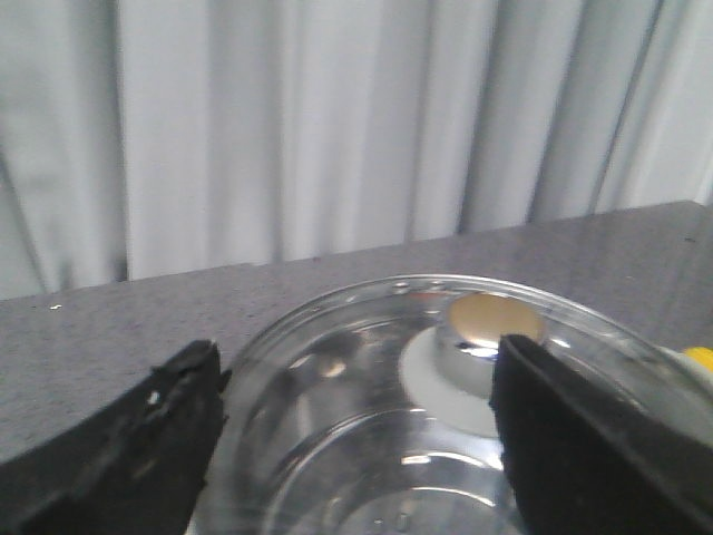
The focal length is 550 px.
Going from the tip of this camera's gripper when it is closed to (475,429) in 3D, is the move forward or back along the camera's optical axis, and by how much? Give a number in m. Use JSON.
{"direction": "forward", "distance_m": 0.090}

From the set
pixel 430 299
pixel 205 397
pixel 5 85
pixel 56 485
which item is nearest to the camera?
pixel 56 485

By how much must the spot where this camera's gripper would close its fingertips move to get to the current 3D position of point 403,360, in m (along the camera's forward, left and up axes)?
(0.119, -0.020, -0.016)

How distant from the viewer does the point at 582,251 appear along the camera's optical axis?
69.4 cm

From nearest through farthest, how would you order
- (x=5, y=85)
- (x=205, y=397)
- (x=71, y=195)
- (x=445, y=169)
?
(x=205, y=397) → (x=5, y=85) → (x=71, y=195) → (x=445, y=169)

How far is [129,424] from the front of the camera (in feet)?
0.254

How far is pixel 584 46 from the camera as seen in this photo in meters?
0.692

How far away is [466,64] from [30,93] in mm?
434

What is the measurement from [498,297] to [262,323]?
1.121 feet

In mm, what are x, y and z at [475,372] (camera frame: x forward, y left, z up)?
(205, -44, -48)

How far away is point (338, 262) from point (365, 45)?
24.1 cm

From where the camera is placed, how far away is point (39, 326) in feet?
1.689

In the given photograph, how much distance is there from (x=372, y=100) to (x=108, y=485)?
0.542 metres

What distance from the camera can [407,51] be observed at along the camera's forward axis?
570 millimetres

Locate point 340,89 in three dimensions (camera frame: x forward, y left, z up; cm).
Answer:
(56.7, 1.7, 16.0)

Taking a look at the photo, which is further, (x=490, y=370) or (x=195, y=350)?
(x=490, y=370)

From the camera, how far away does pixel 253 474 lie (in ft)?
0.855

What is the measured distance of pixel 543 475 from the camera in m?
0.092

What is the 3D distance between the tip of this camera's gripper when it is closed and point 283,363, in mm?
197

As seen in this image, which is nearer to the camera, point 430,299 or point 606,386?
point 606,386

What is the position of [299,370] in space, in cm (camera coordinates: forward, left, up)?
(31.7, 3.3, -7.2)

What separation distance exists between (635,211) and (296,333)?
0.668 meters

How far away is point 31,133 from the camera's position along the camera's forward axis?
0.514 metres

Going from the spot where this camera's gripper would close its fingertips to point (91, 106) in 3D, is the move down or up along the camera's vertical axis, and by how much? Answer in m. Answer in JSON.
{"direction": "up", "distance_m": 0.159}

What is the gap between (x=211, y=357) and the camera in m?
0.106

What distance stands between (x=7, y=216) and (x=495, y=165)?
566 mm

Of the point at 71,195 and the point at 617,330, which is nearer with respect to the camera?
the point at 617,330
